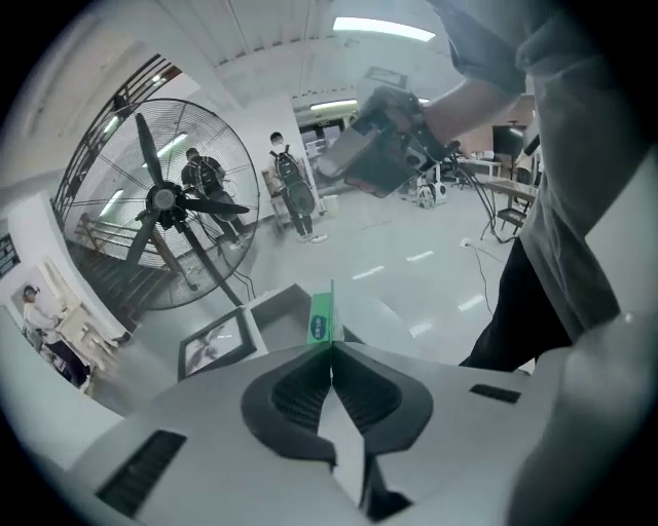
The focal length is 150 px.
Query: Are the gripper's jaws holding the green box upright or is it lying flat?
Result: The green box is standing upright.
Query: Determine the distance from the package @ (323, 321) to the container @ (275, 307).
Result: 25.4 cm
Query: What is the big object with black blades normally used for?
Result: Moving air to cool a space
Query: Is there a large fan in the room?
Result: Yes, there is a large fan on the left.
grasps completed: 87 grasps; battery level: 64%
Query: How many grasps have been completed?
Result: 87 grasps
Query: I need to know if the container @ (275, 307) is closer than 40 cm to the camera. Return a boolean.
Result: true
